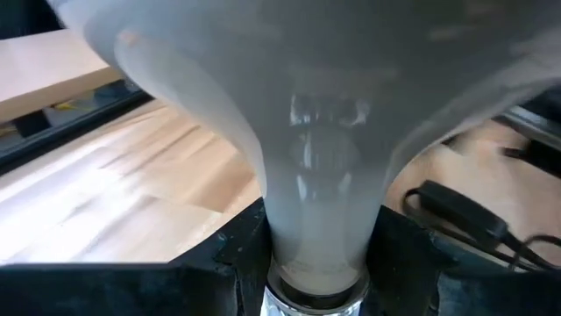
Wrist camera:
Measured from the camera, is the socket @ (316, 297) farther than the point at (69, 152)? No.
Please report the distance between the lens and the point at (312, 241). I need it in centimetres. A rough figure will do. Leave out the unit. 8
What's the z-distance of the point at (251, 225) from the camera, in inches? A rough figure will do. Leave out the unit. 3
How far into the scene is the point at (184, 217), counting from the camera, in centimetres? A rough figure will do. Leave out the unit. 22
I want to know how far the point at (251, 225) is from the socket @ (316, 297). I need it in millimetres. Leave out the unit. 30
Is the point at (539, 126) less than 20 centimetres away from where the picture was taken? Yes.
